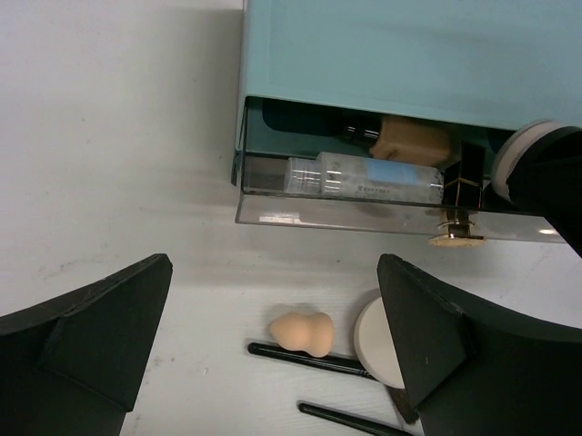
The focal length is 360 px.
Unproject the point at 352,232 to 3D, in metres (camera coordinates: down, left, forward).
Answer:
(0.010, -0.063, 0.378)

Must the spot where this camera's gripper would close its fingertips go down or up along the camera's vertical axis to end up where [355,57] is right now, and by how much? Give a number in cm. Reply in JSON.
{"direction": "up", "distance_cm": 12.7}

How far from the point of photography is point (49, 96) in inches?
13.83

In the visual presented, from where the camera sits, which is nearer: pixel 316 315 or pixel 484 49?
pixel 484 49

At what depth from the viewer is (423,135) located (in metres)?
0.28

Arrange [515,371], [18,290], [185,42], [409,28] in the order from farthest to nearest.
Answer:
[185,42] → [18,290] → [409,28] → [515,371]

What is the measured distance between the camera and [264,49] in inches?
8.71

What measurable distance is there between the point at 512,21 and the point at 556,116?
0.281 ft

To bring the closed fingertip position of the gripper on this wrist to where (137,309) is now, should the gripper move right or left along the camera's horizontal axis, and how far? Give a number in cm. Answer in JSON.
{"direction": "left", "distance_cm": 4.5}

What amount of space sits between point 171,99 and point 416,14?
0.823 ft

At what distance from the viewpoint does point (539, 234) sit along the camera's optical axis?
0.29 meters

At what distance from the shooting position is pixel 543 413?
0.195 feet

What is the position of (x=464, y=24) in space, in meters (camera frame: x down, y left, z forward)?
(-0.150, -0.130, 0.267)

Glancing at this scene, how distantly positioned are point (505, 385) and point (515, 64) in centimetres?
28.4

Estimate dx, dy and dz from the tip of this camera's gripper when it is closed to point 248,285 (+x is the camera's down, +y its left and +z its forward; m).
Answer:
(0.044, 0.037, 0.193)

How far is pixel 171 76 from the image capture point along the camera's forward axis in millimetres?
384

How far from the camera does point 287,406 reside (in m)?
0.32

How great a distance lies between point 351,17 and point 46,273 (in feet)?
1.07

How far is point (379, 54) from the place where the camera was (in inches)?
9.52

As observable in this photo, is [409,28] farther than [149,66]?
No

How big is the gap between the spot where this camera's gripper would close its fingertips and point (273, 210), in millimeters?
84

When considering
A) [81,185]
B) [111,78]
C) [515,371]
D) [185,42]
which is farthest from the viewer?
[185,42]

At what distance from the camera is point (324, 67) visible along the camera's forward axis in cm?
22.9

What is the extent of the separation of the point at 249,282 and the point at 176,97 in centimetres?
21.1

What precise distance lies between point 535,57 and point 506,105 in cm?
5.9

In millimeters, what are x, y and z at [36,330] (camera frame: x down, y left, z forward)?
(22, 51, 71)

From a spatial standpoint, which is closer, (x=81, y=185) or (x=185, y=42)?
(x=81, y=185)
